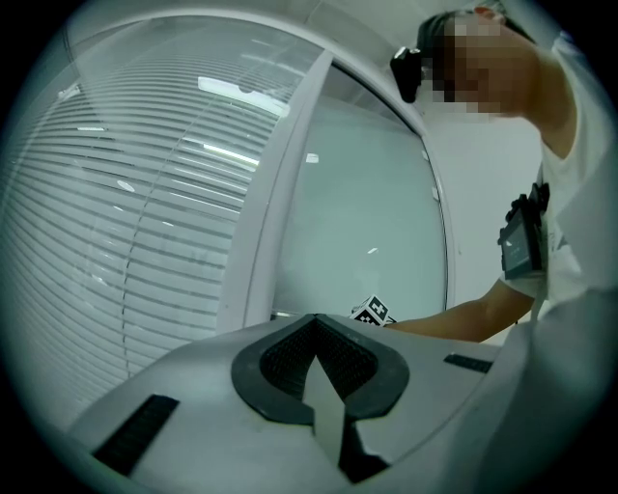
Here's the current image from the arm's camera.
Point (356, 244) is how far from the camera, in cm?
approx. 36 cm
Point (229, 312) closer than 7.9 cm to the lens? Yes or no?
no
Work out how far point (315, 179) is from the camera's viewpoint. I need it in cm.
approx. 33 cm
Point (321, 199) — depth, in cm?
approx. 33 cm
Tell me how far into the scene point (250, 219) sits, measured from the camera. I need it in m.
approx. 0.19 m
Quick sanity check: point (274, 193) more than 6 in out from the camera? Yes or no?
yes
